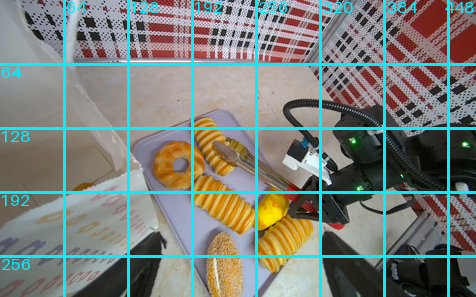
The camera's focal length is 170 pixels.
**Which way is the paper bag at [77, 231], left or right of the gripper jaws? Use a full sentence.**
To bring the tool in line with the paper bag at [77, 231], nudge it left.

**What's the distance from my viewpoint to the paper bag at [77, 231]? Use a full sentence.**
The paper bag at [77, 231] appears at a camera distance of 11.9 centimeters.

